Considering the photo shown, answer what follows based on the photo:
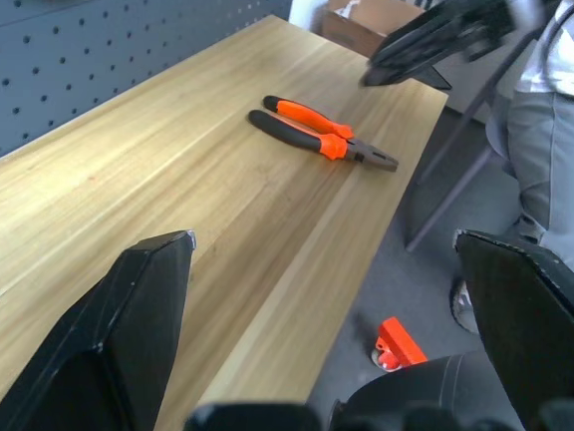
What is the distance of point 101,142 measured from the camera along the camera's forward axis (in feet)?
1.12

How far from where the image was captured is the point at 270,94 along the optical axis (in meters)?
0.45

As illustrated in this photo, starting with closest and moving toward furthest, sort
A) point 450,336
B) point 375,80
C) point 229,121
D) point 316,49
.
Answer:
point 375,80, point 229,121, point 316,49, point 450,336

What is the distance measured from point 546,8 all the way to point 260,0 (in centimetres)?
40.0

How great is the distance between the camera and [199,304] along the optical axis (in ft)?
0.86

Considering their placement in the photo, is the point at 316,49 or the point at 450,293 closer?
the point at 316,49

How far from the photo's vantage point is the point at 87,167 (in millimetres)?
319

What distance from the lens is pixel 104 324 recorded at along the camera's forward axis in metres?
0.06

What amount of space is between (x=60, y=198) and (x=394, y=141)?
328mm

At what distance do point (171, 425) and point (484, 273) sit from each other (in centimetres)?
19.4

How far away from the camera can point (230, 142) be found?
0.38m

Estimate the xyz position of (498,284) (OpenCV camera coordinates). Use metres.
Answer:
(0.046, 0.015, 0.084)

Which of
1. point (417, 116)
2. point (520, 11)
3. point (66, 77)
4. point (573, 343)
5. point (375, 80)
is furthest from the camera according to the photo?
point (417, 116)

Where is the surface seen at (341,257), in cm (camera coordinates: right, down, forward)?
(4.3, 3.4, 31.1)

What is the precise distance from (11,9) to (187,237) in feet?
0.87

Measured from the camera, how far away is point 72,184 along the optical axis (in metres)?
0.30

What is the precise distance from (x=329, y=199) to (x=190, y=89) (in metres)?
0.20

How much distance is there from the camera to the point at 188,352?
241 millimetres

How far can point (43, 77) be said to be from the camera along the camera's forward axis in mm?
307

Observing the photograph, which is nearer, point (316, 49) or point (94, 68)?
point (94, 68)

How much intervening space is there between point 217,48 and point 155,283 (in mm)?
475

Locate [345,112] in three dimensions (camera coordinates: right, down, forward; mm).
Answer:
(68, -120, 453)

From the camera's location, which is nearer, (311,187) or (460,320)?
(311,187)
